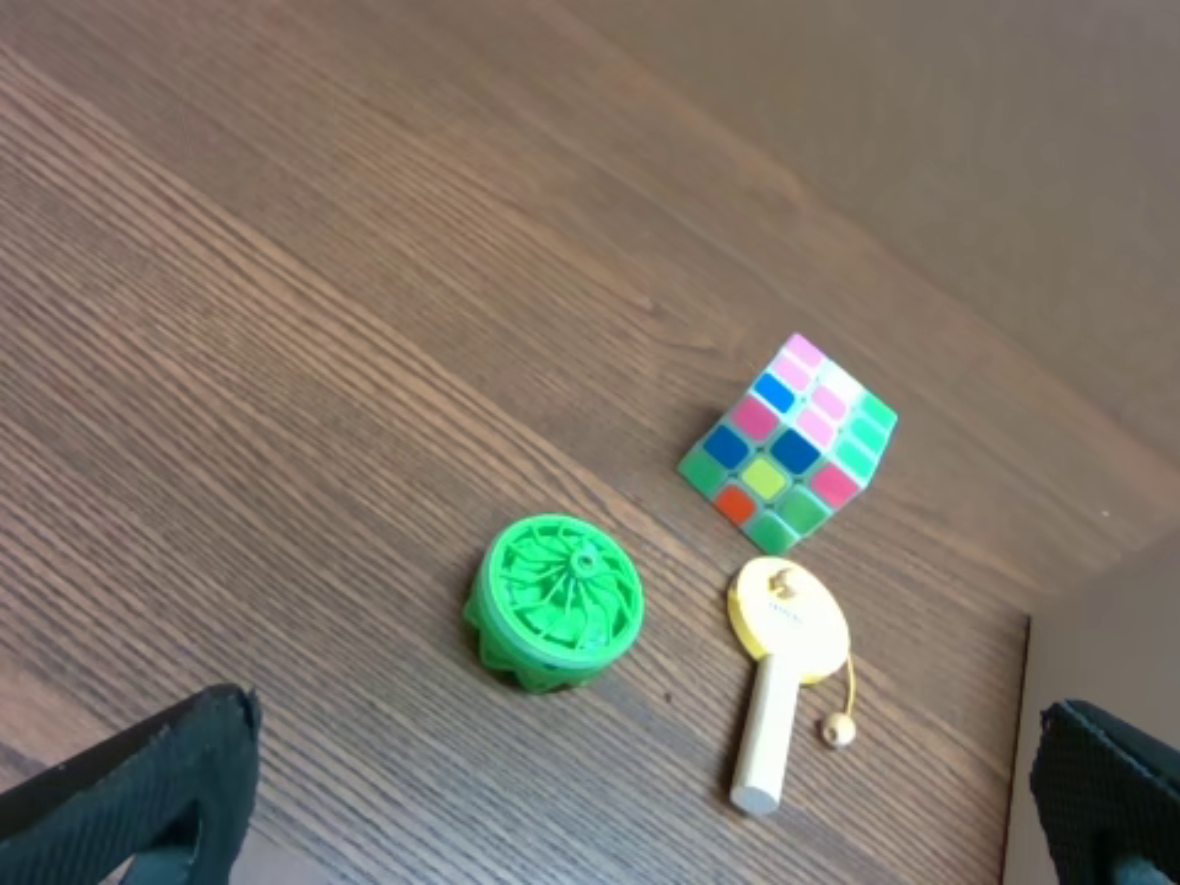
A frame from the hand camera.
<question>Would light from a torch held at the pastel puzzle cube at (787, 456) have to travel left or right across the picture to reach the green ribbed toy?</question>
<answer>Left.</answer>
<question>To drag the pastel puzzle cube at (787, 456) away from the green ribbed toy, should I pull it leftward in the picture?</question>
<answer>No.</answer>
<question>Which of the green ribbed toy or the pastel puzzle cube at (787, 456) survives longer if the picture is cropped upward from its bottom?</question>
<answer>The pastel puzzle cube.</answer>
